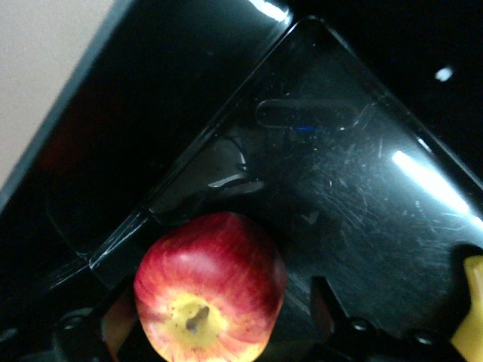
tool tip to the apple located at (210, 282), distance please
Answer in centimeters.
5.4 cm

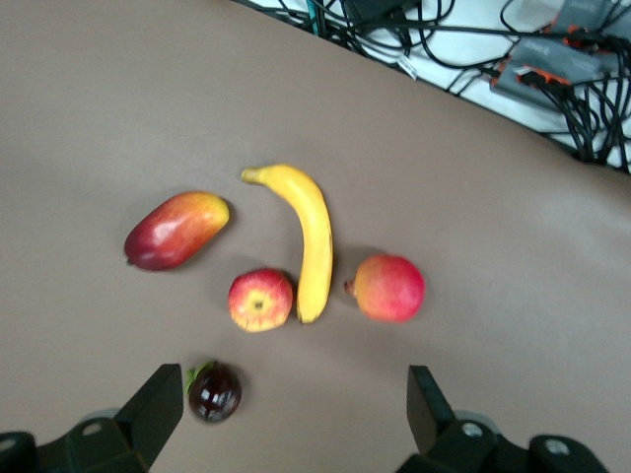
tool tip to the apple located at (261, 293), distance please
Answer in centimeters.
23.8 cm

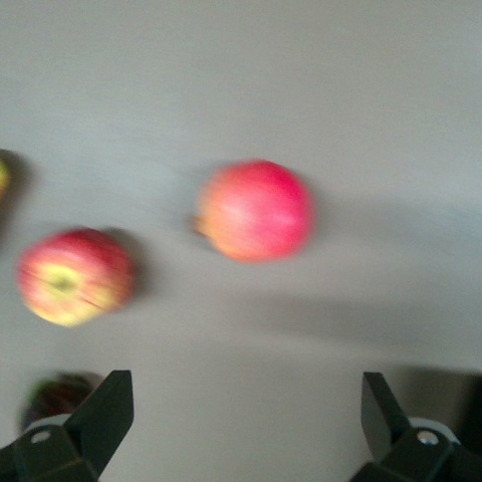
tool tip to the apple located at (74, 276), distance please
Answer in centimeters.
16.6 cm

